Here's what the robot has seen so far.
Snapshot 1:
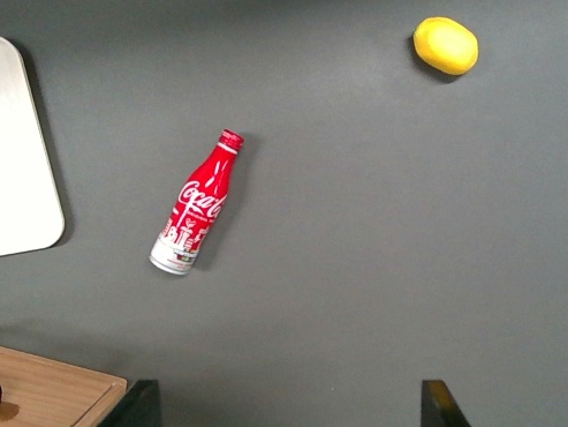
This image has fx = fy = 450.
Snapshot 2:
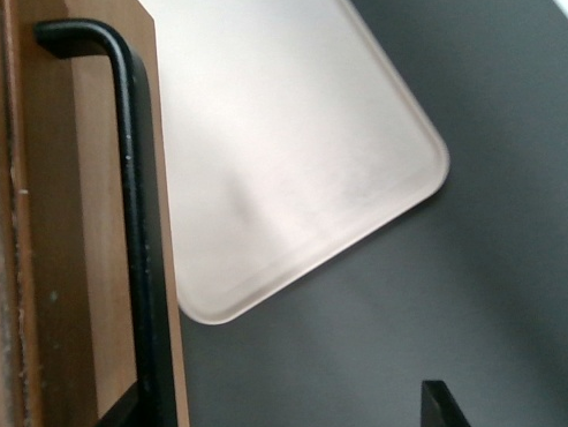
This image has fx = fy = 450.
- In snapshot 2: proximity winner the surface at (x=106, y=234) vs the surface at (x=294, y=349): The surface at (x=106, y=234).
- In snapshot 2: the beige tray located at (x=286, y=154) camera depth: 41.1 cm.
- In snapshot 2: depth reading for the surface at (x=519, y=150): 38.2 cm.
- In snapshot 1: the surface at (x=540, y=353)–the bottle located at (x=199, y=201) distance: 51.8 cm.
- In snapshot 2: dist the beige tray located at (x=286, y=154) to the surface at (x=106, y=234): 25.1 cm.
